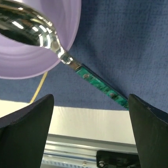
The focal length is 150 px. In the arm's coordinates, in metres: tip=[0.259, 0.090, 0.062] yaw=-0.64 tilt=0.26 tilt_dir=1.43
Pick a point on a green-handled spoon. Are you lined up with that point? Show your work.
Green-handled spoon: at (61, 55)
Going straight down, the gripper lands at: (94, 76)
Error right in the picture: about -0.033 m
Error up in the picture: about 0.031 m
Picture right, in the arm's axes = (cos(yaw), sin(yaw)) = (cos(-0.64), sin(-0.64)) = (0.802, -0.597)
Picture up, in the arm's axes = (-sin(yaw), cos(yaw)) = (0.597, 0.802)
Move = error right * picture right + error up * picture up = -0.033 * (0.802, -0.597) + 0.031 * (0.597, 0.802) = (-0.008, 0.045) m
New position = tip + move = (0.259, 0.090) + (-0.008, 0.045) = (0.251, 0.135) m
Distance to move = sqrt((-0.008)^2 + 0.045^2) = 0.046 m
Lined up (within 0.02 m)? 0.046 >= 0.02, so no
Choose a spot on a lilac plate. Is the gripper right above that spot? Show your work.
Lilac plate: at (16, 59)
Going straight down, the gripper lands at: (94, 76)
Error right in the picture: about -0.100 m
Error up in the picture: about 0.008 m
Picture right, in the arm's axes = (cos(yaw), sin(yaw)) = (cos(-0.64), sin(-0.64)) = (0.802, -0.597)
Picture up, in the arm's axes = (-sin(yaw), cos(yaw)) = (0.597, 0.802)
Move = error right * picture right + error up * picture up = -0.100 * (0.802, -0.597) + 0.008 * (0.597, 0.802) = (-0.075, 0.066) m
New position = tip + move = (0.259, 0.090) + (-0.075, 0.066) = (0.184, 0.156) m
Distance to move = sqrt((-0.075)^2 + 0.066^2) = 0.100 m
Lined up (within 0.02 m)? 0.100 >= 0.02, so no
